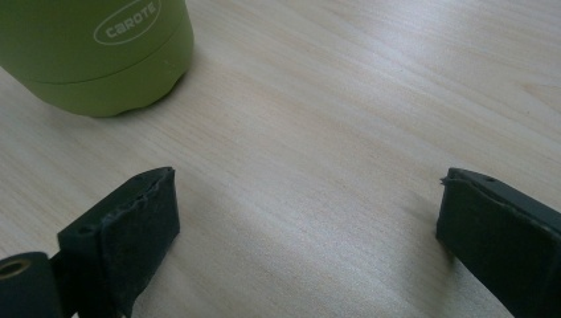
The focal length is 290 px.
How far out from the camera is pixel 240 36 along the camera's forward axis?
145mm

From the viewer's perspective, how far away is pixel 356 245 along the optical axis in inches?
3.88

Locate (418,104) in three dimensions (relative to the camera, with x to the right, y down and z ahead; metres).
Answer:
(0.061, -0.024, 0.126)

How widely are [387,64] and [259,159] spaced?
7.8 centimetres

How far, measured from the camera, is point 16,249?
0.320 ft

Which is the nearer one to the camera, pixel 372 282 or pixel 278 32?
pixel 372 282

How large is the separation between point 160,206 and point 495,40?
0.562ft

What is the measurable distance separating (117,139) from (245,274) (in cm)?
7.5

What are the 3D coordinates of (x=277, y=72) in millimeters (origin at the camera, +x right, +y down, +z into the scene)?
(-1, -40, 134)

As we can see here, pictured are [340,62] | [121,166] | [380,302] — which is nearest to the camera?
[380,302]

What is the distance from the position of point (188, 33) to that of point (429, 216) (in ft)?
0.39

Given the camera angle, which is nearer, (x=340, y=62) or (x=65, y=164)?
(x=65, y=164)

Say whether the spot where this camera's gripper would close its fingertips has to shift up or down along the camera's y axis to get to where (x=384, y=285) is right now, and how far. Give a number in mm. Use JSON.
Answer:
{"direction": "down", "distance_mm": 35}

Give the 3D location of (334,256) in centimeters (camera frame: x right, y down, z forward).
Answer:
(1.8, 3.3, 9.7)

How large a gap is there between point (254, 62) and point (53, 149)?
0.09 metres

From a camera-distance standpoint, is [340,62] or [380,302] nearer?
[380,302]

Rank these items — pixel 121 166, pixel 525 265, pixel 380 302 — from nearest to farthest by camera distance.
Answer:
pixel 525 265
pixel 380 302
pixel 121 166

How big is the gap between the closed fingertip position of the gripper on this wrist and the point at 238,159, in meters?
0.03

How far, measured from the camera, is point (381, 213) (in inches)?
4.08

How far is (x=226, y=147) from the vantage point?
0.12 meters

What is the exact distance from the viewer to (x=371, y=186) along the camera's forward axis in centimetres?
10.8

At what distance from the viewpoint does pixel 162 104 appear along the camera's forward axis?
12.5cm

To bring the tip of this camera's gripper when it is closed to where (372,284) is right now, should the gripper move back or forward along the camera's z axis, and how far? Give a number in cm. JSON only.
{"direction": "back", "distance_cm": 1.9}

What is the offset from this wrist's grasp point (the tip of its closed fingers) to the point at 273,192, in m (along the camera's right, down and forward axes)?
(-0.011, 0.006, -0.005)

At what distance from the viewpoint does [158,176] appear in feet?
0.25

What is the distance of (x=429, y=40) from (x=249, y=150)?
0.11 meters

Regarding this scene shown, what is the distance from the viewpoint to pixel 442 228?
0.278 feet
